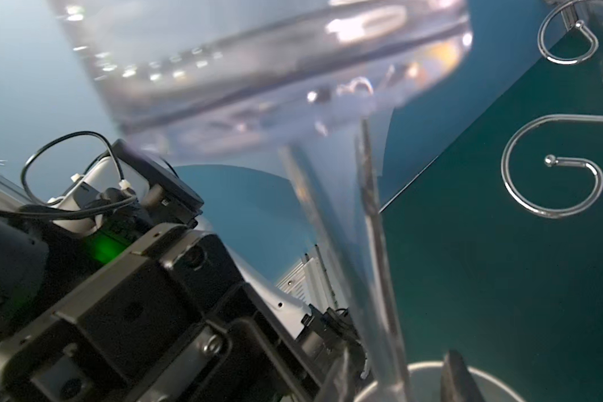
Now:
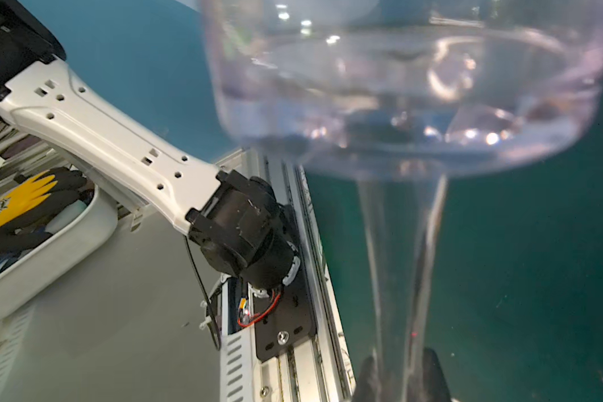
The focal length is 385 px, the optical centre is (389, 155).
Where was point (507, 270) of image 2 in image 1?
[534, 330]
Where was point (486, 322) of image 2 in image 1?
[526, 378]
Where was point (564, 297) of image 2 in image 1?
[583, 346]
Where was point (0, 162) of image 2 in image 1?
hidden
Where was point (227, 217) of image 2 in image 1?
[311, 337]
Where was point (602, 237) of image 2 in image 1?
out of view
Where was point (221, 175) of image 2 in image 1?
[301, 305]
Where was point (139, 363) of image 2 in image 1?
out of view
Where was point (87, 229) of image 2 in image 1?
hidden
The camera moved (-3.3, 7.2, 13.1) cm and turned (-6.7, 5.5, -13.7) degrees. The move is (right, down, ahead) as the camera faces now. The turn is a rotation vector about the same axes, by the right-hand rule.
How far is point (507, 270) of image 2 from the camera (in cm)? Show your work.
Same point in image 1: (534, 330)
Lens distortion: small, but non-square pixels can throw off triangulation
Depth by eye ≈ 39.9 cm
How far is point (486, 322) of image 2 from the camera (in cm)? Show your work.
Same point in image 1: (526, 378)
Lens distortion: small, but non-square pixels can throw off triangulation
Depth by eye ≈ 37.3 cm
